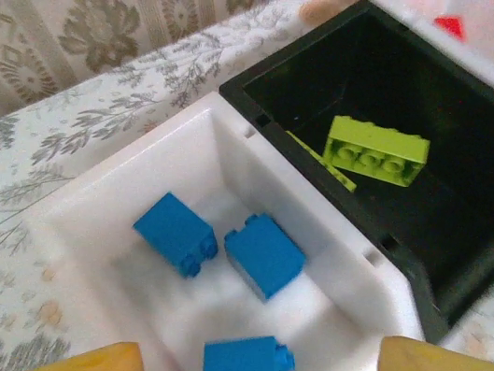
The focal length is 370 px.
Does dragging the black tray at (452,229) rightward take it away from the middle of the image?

yes

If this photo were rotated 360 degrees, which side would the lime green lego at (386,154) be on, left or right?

right

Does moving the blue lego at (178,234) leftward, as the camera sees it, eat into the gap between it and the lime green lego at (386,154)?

no

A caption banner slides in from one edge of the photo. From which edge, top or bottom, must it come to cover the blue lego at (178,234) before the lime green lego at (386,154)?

bottom

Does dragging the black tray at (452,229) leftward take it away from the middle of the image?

no

